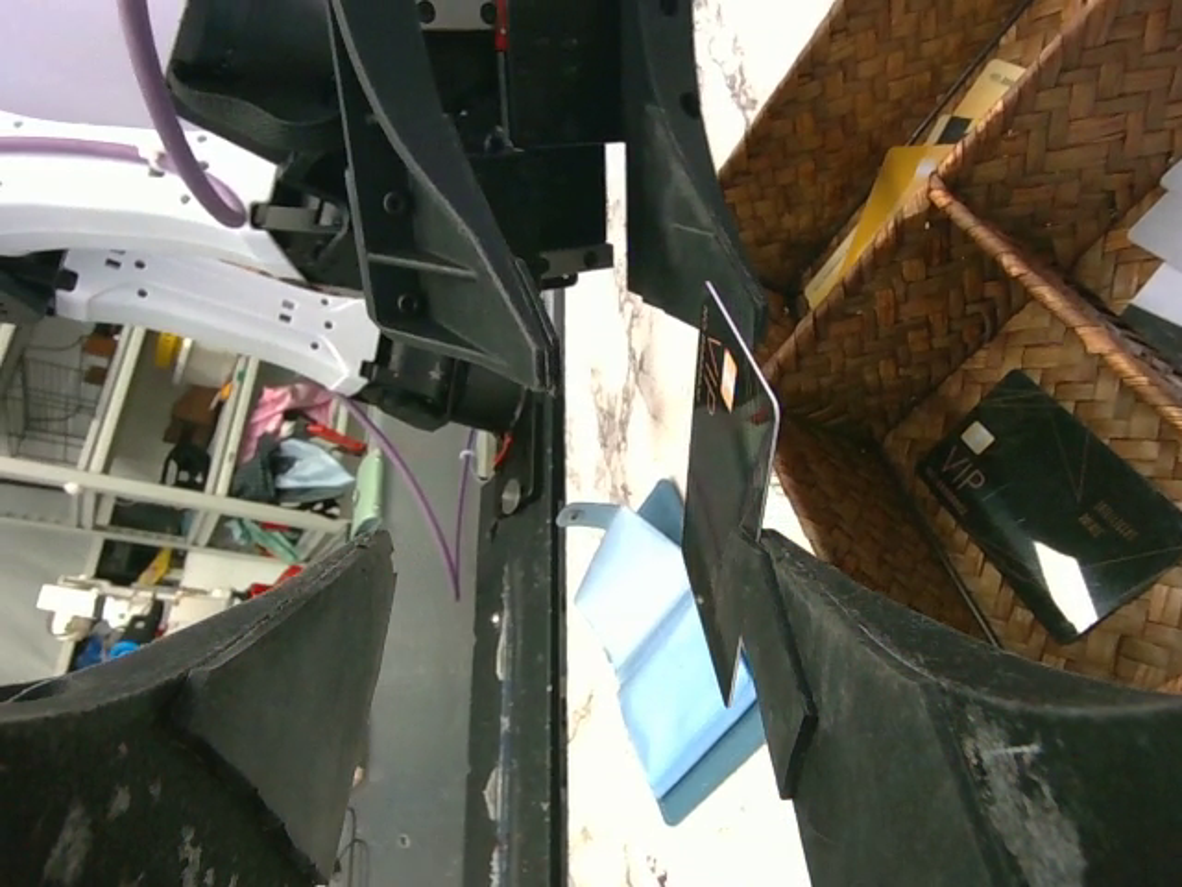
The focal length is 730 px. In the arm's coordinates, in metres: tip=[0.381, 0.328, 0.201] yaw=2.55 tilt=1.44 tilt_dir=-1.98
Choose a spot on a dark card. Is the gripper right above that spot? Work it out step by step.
Dark card: pixel (1081, 534)
Going straight down, the gripper lands at: (713, 575)
Gap right in the picture ≈ 0.028 m
Gap up in the picture ≈ 0.030 m
Picture right, in the arm's axes = (cos(yaw), sin(yaw)) = (cos(2.55), sin(2.55)) = (-0.830, 0.558)
Picture up, in the arm's axes = (-sin(yaw), cos(yaw)) = (-0.558, -0.830)
Move = gap right * picture right + gap up * picture up = 0.028 * (-0.830, 0.558) + 0.030 * (-0.558, -0.830) = (-0.040, -0.009) m
Target = tip + move = (0.381, 0.328) + (-0.040, -0.009) = (0.341, 0.319) m
Length of the move = sqrt((-0.040)^2 + (-0.009)^2) = 0.041 m
Lined up (within 0.02 m)? 0.041 >= 0.02, so no
